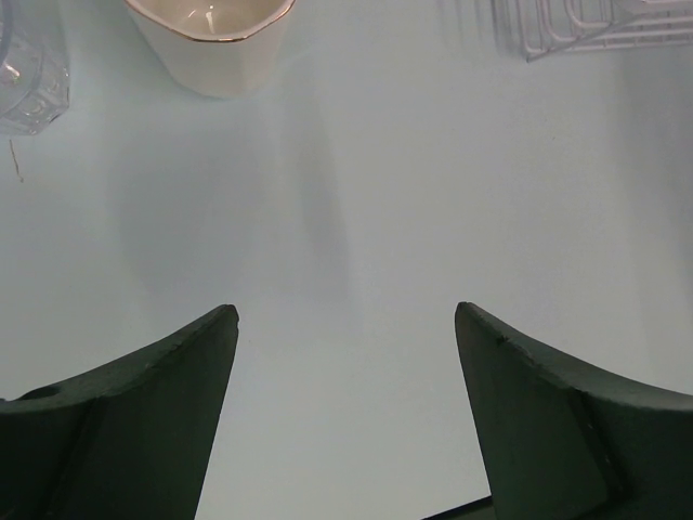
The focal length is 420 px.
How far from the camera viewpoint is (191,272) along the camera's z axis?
0.281 meters

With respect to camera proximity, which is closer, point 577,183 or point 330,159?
point 330,159

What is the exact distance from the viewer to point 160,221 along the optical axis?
0.274 meters

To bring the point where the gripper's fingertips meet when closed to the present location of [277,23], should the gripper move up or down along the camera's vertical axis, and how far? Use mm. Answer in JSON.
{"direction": "up", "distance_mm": 121}

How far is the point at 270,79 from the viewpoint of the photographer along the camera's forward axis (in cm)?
28.4

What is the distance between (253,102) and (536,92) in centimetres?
22.0

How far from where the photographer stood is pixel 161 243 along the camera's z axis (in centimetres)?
27.5

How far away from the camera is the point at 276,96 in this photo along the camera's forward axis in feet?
0.939

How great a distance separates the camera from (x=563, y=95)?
34.0 centimetres

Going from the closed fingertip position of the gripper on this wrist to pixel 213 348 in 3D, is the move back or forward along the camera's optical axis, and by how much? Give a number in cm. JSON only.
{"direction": "back", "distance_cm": 2.6}

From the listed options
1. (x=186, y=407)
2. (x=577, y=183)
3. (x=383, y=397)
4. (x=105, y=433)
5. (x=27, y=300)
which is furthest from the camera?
(x=577, y=183)

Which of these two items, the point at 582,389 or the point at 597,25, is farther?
the point at 597,25

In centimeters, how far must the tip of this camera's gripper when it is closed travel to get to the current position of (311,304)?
15.6

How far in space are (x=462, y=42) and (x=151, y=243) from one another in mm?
266

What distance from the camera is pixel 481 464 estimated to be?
0.348m

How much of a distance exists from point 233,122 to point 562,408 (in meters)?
0.265

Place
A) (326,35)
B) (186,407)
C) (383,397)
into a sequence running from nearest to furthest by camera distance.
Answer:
1. (186,407)
2. (326,35)
3. (383,397)

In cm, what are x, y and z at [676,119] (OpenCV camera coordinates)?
(28.7, -12.6, 36.9)

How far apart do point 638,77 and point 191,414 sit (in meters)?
0.427

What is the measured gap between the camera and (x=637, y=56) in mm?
354

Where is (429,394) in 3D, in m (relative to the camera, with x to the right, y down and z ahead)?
(0.062, 0.103, 0.331)

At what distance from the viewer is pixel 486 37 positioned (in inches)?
12.61

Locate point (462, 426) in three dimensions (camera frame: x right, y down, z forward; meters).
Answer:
(0.091, 0.132, 0.340)

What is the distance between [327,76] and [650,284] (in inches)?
13.04

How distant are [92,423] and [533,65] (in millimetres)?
371

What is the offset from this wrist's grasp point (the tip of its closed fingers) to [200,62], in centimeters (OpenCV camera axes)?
(-6.7, -11.1, 4.5)

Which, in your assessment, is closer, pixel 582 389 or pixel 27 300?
pixel 582 389
